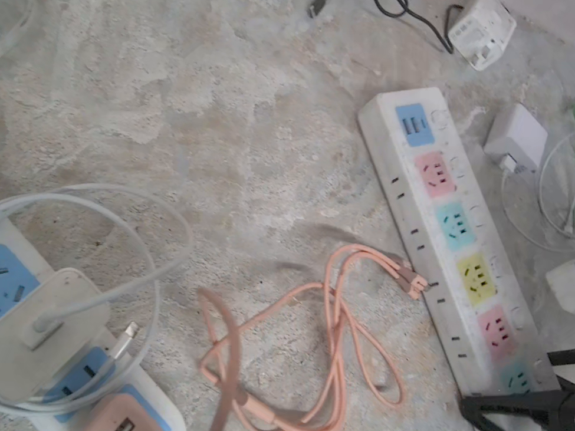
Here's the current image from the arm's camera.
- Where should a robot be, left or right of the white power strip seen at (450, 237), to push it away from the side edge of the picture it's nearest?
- right
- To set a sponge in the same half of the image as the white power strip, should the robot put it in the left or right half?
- right
